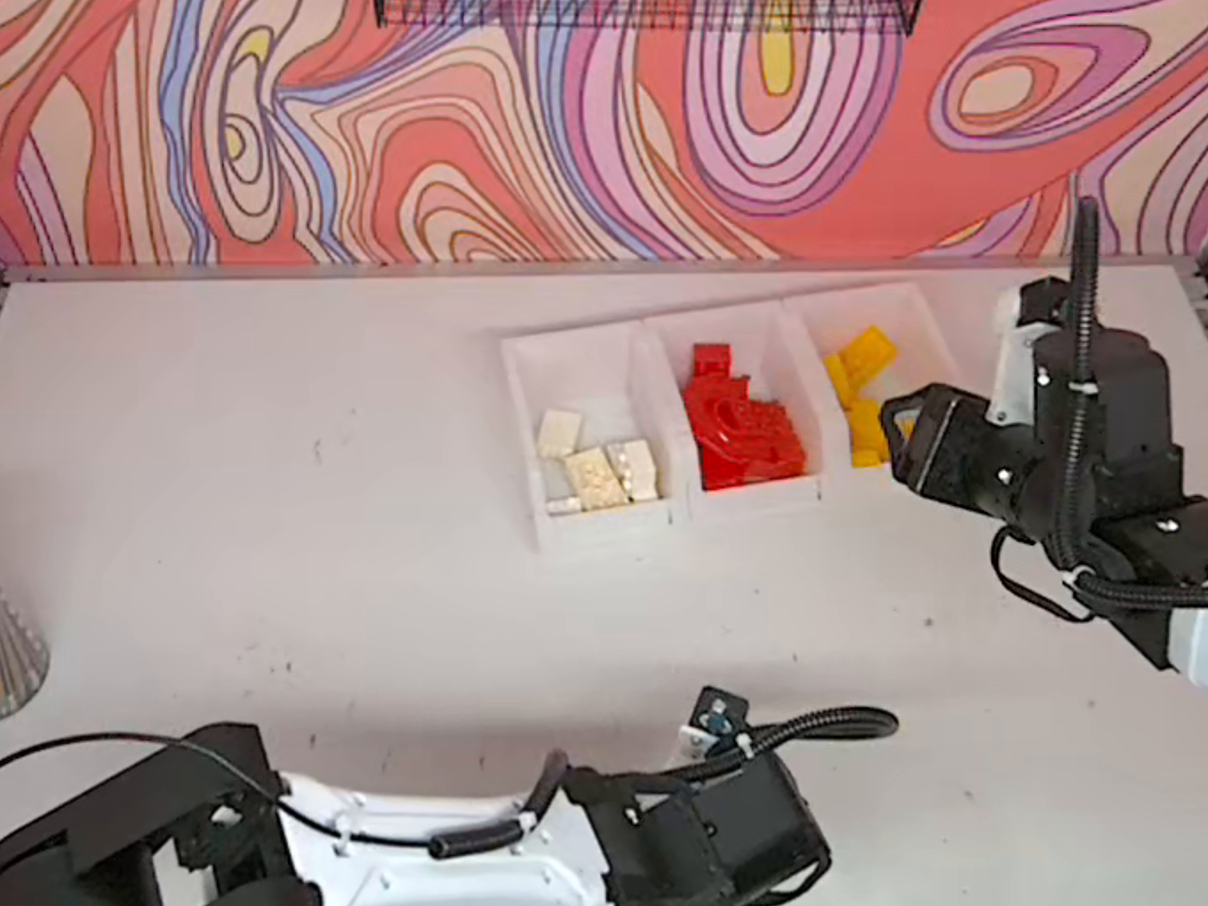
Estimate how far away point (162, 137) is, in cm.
117.5
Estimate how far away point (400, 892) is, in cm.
50.0
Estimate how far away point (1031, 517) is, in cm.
72.1
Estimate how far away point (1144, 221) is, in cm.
127.2
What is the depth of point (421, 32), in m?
1.101
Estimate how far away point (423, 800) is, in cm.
54.0
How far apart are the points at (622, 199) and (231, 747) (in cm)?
84.6
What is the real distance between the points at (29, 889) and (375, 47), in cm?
79.7
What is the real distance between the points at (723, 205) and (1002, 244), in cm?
28.7
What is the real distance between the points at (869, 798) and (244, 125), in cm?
77.1
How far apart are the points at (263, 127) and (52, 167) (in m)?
0.202
